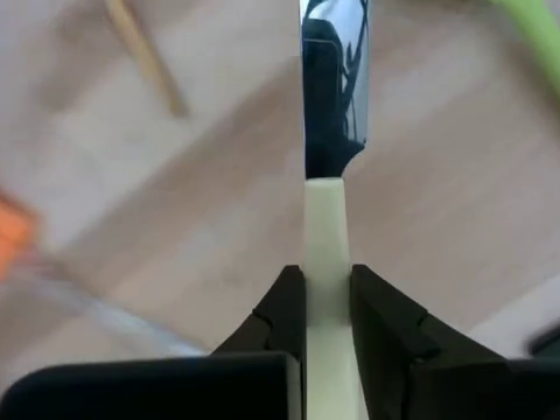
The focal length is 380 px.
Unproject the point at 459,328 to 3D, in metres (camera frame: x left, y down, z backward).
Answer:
(-0.081, 0.054, -0.167)

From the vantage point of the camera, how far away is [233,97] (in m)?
0.14

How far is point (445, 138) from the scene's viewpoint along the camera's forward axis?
0.473 ft

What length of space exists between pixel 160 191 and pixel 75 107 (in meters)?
0.04

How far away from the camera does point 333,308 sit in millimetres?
95

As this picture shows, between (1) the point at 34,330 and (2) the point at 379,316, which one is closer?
(2) the point at 379,316

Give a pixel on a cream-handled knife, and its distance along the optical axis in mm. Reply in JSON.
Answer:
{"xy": [327, 175], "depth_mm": 94}

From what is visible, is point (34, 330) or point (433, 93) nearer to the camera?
point (433, 93)

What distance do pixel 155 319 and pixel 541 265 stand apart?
6.65 inches

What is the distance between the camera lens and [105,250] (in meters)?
0.15

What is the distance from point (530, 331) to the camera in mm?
168

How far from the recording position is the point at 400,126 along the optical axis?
0.14 metres

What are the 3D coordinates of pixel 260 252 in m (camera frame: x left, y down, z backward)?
(0.008, 0.018, -0.156)

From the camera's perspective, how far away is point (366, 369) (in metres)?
0.08

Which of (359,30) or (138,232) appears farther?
(138,232)

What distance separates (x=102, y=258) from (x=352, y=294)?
4.37 inches

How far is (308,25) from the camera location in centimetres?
8.5

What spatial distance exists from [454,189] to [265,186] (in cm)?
7.6
